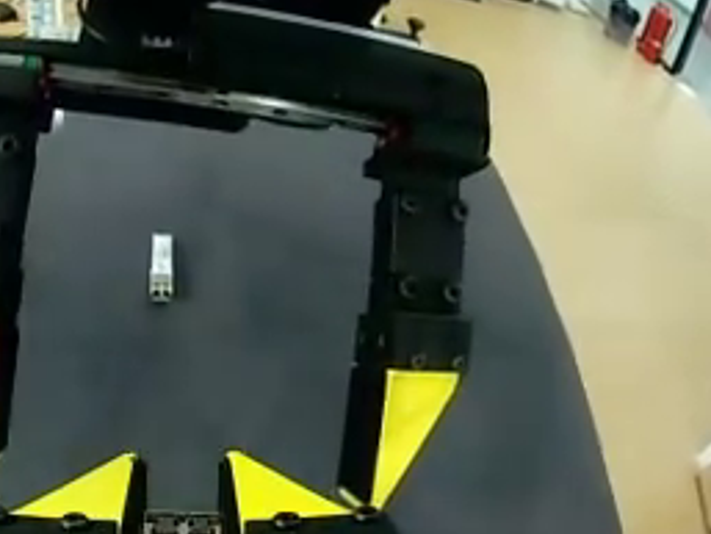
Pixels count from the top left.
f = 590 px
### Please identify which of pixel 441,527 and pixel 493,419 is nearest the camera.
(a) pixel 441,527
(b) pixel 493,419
a

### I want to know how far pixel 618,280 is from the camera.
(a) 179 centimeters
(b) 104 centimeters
a

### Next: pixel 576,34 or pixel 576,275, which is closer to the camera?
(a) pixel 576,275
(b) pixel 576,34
a

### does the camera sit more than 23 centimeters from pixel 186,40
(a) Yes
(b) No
b

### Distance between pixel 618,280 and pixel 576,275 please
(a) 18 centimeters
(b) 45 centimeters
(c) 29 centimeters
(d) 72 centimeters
a

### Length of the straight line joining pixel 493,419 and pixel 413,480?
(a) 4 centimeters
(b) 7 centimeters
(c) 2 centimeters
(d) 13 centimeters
b

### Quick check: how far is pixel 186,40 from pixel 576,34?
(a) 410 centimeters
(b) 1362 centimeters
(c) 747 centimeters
a

